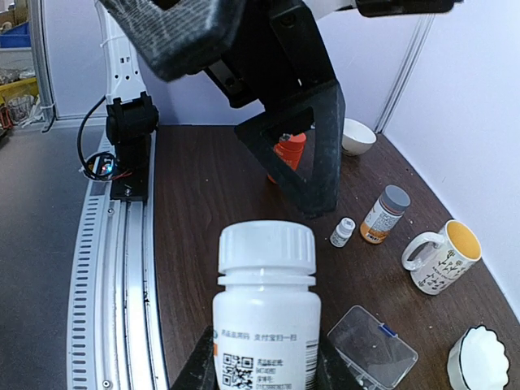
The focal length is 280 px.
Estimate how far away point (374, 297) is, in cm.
40.3
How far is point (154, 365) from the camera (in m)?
0.270
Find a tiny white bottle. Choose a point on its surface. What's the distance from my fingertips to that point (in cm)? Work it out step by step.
Where the fingertips would meet: pixel (268, 340), depth ≈ 9.2 cm
Tiny white bottle: pixel (342, 233), depth ≈ 44.5 cm
Ahead = object depth - fingertip depth = 44.5 - 9.2 = 35.3 cm
Right of the fingertips ≈ 12.9 cm
Down from the fingertips ≈ 1.3 cm
Total distance = sqrt(ahead^2 + right^2 + down^2) = sqrt(35.3^2 + 12.9^2 + 1.3^2) = 37.6 cm
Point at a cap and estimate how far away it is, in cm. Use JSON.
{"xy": [262, 244], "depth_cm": 7.0}
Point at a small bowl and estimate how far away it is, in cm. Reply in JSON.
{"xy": [361, 138], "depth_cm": 69.8}
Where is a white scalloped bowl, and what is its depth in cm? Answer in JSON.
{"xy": [477, 361], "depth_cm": 31.4}
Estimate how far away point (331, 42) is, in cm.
64.7
